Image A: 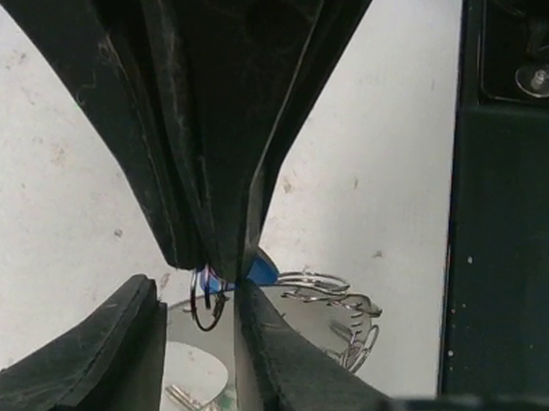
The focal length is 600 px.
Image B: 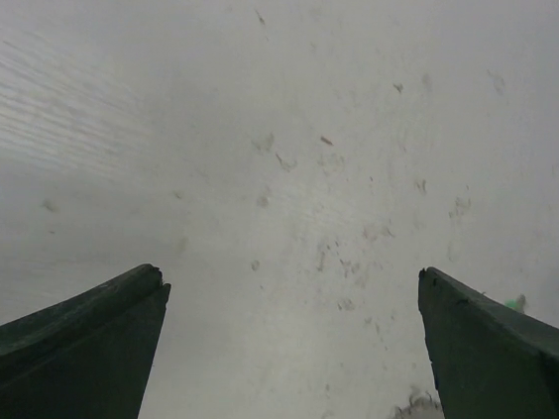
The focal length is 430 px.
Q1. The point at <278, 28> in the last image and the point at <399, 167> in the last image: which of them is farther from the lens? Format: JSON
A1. {"result": "point at <399, 167> in the last image"}

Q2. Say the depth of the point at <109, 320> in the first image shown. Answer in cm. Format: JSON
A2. {"result_cm": 10.6}

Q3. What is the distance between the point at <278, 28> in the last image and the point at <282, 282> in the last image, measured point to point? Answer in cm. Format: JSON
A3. {"result_cm": 18.3}

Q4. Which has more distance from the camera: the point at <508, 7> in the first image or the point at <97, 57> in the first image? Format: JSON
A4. {"result": "point at <508, 7> in the first image"}

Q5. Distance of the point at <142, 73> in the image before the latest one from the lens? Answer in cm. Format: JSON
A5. {"result_cm": 8.8}

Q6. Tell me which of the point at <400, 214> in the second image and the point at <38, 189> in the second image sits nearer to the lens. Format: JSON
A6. {"result": "point at <38, 189> in the second image"}

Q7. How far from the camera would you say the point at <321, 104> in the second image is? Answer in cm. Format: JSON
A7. {"result_cm": 33.0}

